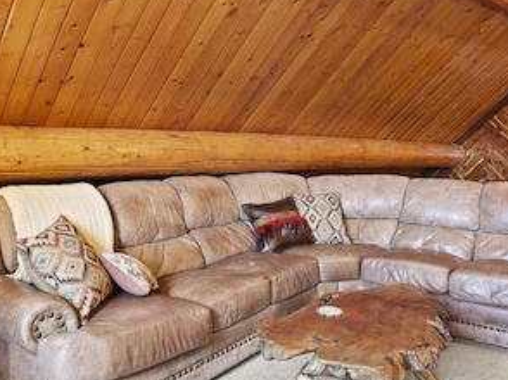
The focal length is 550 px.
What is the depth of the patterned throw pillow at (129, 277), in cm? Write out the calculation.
Opposite edges: (103, 253), (151, 293)
Actual size ≈ 31.2 cm
Apparent size = √((151 − 103)² + (293 − 253)²) = 62 px
Distance = focal length × actual size / apparent size = 550 × 31.2 / 62 = 276.8 cm
